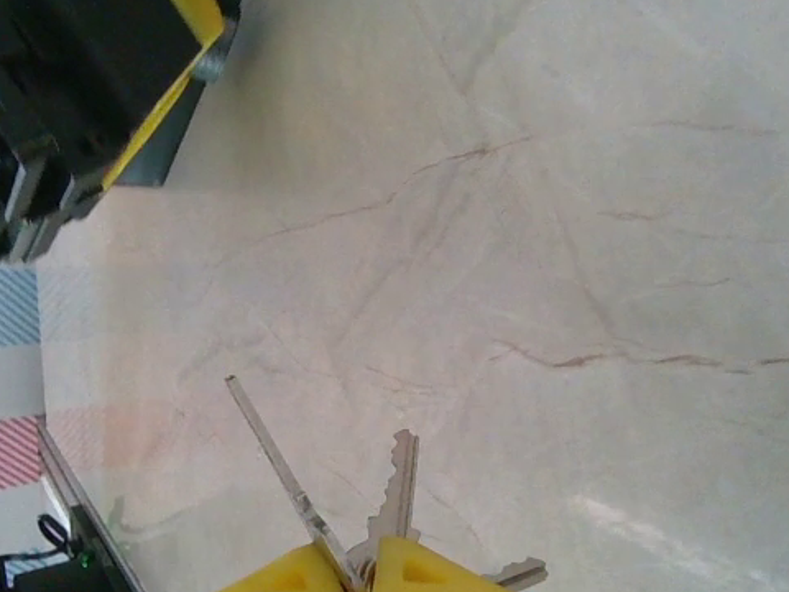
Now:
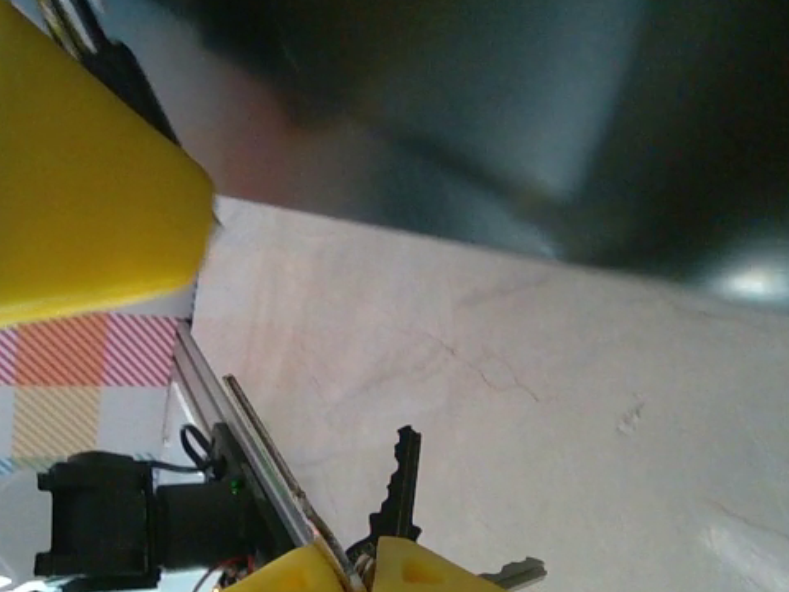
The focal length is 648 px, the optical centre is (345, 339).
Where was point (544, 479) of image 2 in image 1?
[237, 501]
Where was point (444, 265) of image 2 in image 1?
[168, 349]
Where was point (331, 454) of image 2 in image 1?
[141, 514]
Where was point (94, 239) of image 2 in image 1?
out of view
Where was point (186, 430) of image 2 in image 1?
[42, 519]
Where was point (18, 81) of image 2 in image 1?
out of view
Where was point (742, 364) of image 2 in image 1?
[291, 400]
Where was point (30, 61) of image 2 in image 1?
out of view
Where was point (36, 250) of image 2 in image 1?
out of view
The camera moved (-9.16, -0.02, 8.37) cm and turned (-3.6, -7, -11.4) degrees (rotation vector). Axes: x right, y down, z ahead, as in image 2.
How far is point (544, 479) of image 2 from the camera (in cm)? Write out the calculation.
Same point in image 1: (237, 501)
Lens distortion: small
Corrected for the turn = (237, 501) rotated by (3.6, 7, 11.4) degrees = (293, 440)
Disparity in x = 293 - 544 = -251 px
Pixels from centre = 293 - 345 = -52 px
Depth = (focal length * move right - pixels from centre * move ahead) / disparity = (648 * (-9.16) - (-52) * 8.37) / (-251) = (-5935.68 - (-435.24)) / (-251) = -5500.44 / (-251) = 21.9 cm
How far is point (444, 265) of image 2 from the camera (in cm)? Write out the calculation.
Same point in image 1: (168, 349)
Lens distortion: small
Corrected for the turn = (168, 349) rotated by (3.6, 7, 11.4) degrees = (255, 282)
Disparity in x = 255 - 444 = -189 px
Pixels from centre = 255 - 345 = -90 px
Depth = (focal length * move right - pixels from centre * move ahead) / disparity = (648 * (-9.16) - (-90) * 8.37) / (-189) = (-5935.68 - (-753.3)) / (-189) = -5182.38 / (-189) = 27.4 cm
